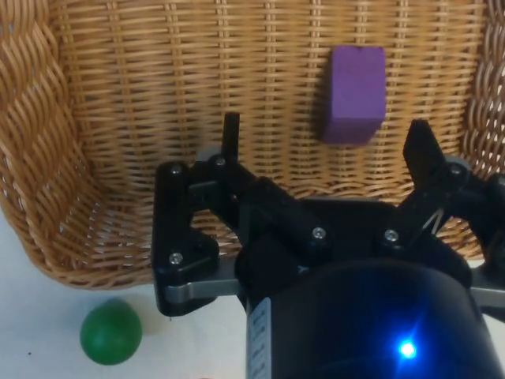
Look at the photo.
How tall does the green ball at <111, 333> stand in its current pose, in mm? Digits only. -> 39
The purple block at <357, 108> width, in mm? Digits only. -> 31
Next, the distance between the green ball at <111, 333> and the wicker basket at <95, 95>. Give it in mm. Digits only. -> 169
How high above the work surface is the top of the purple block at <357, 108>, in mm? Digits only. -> 42
